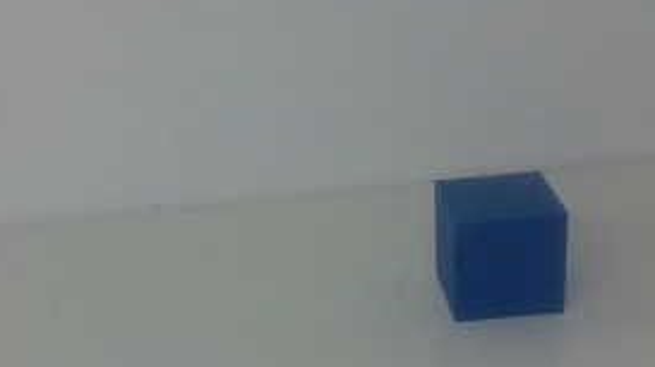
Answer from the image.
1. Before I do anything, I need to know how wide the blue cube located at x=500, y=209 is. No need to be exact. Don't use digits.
six centimetres
